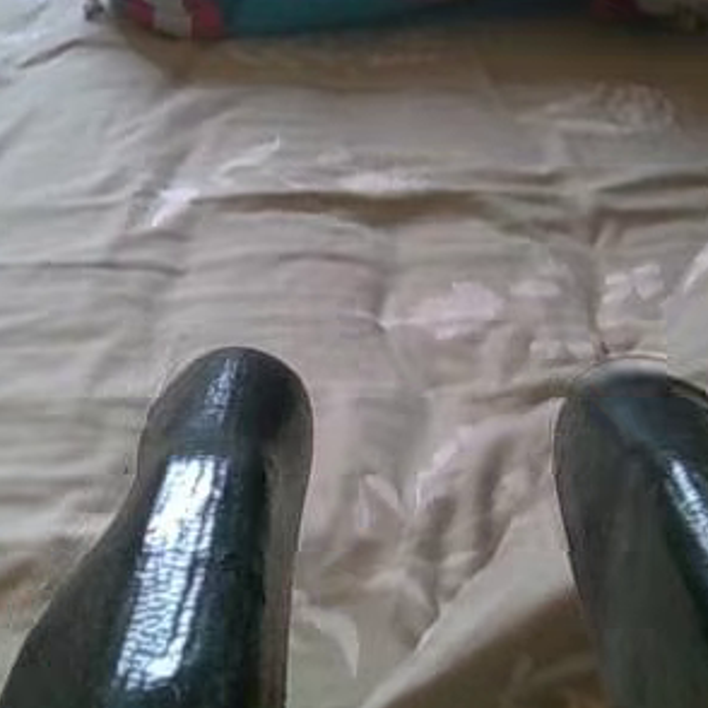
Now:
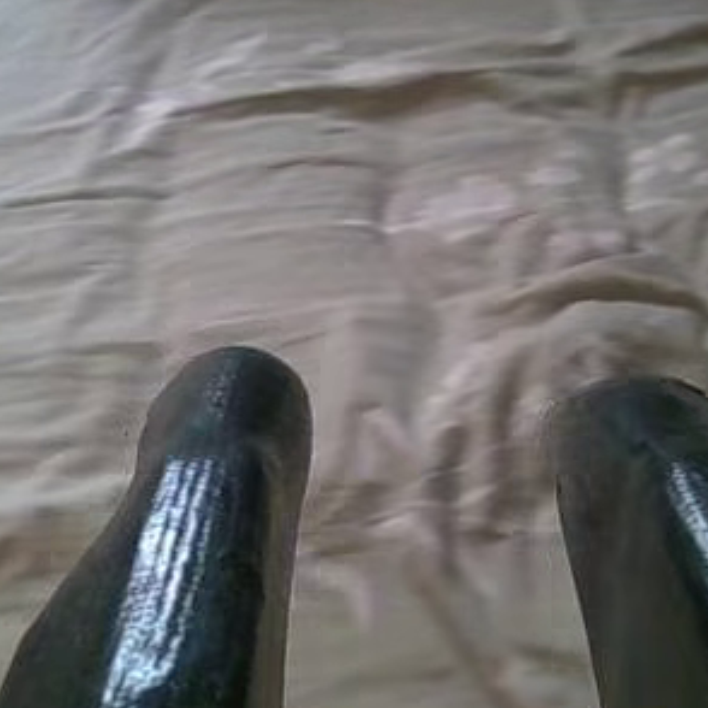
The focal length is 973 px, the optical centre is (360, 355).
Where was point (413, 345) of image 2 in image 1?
[405, 425]
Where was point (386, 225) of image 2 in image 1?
[383, 318]
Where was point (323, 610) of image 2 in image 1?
[318, 652]
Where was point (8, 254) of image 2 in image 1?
[33, 311]
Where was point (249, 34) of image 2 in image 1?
[267, 140]
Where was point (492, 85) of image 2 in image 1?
[485, 206]
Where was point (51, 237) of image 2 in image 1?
[75, 300]
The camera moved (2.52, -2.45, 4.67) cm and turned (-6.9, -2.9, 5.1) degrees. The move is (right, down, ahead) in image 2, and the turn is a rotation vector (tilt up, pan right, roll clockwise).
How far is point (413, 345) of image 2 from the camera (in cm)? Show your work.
Same point in image 1: (405, 425)
Lens distortion: small
Without the rotation = (405, 425) rotated by (6.9, 2.9, -5.1) degrees = (455, 301)
Parallax in y = 301 - 345 = -44 px
Pixels from centre = 301 - 355 = -54 px
Depth = (focal length * move down - pixels from centre * move ahead) / parallax = (973 * (-2.45) - (-54) * 4.67) / (-44) = (-2383.85 - (-252.18)) / (-44) = -2131.67 / (-44) = 48.4 cm
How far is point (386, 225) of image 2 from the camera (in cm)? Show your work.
Same point in image 1: (383, 318)
Lens distortion: small
Without the rotation = (383, 318) rotated by (6.9, 2.9, -5.1) degrees = (424, 195)
Parallax in x = 424 - 386 = 38 px
Pixels from centre = 424 - 360 = 64 px
Depth = (focal length * move right - pixels from centre * move ahead) / parallax = (973 * 2.52 - 64 * 4.67) / 38 = (2451.96 - 298.88) / 38 = 2153.08 / 38 = 56.7 cm
